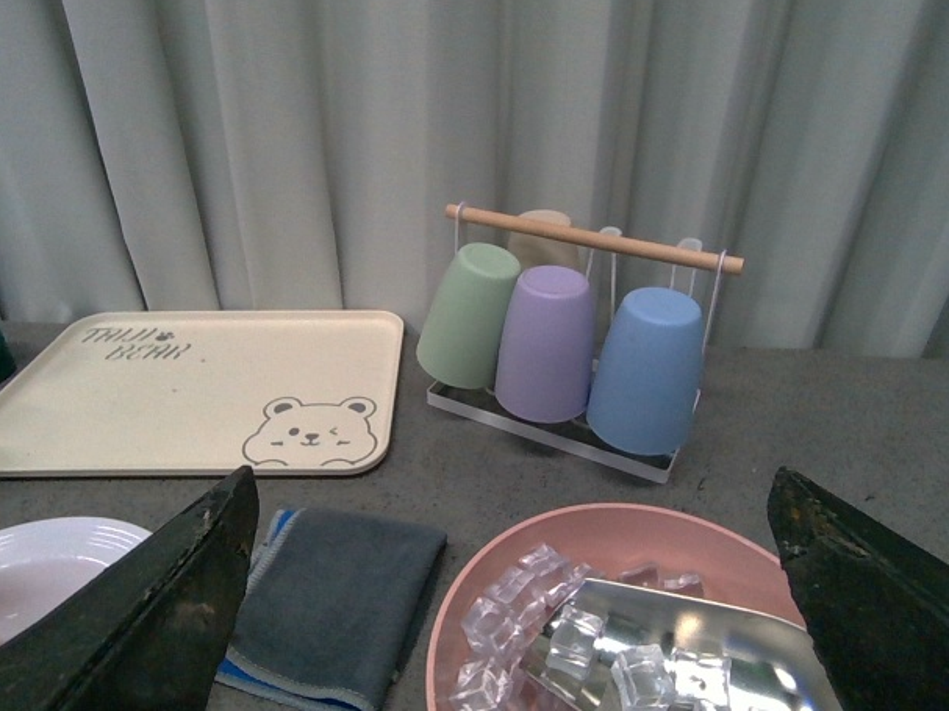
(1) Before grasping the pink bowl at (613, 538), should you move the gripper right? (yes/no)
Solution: yes
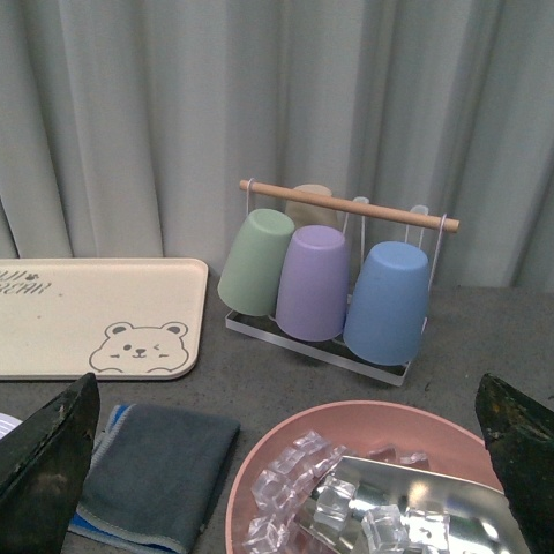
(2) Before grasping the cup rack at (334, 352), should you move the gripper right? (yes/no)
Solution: yes
